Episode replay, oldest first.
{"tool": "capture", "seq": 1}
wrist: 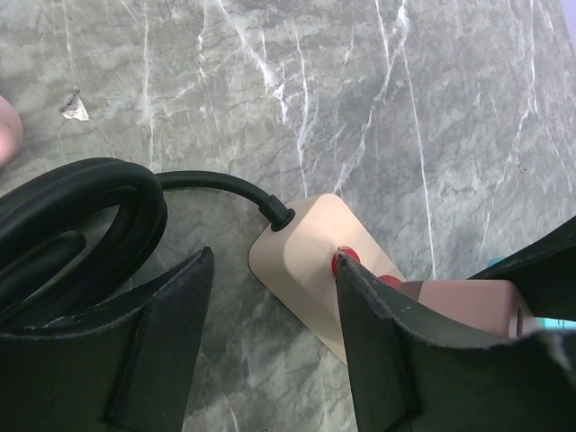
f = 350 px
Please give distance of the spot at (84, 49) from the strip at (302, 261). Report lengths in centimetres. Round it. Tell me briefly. Just about 12 cm.
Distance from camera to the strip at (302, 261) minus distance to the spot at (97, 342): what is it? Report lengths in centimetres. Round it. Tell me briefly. Close to 8 cm.
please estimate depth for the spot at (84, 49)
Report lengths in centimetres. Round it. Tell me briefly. 14 cm, roughly.
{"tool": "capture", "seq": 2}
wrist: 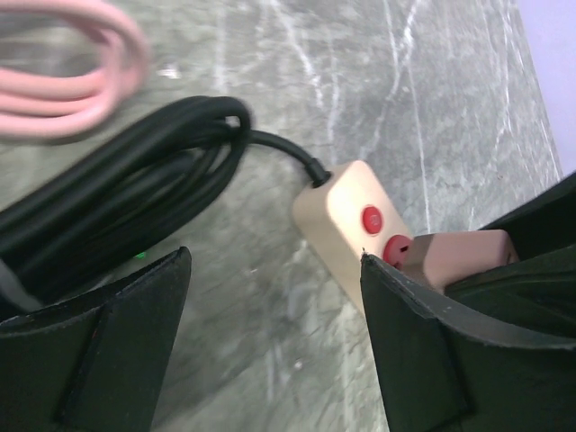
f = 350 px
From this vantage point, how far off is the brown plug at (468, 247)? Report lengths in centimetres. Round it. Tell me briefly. Maybe 16 cm.
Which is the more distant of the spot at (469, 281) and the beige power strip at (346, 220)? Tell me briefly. The more distant is the beige power strip at (346, 220).
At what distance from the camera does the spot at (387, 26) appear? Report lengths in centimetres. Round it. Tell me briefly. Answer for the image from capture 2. 29 cm, roughly.
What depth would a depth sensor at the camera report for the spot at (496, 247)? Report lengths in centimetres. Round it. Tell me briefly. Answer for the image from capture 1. About 29 cm from the camera.
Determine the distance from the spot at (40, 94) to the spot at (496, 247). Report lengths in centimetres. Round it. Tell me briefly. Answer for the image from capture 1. Looks like 32 cm.
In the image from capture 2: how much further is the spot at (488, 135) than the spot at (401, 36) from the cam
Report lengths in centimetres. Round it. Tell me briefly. Close to 9 cm.
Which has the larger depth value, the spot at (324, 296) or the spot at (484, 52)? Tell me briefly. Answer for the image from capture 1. I'd go with the spot at (484, 52).
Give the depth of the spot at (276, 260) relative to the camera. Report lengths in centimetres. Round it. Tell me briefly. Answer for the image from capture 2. About 18 cm.
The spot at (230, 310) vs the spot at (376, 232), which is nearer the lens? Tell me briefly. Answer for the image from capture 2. The nearer one is the spot at (230, 310).
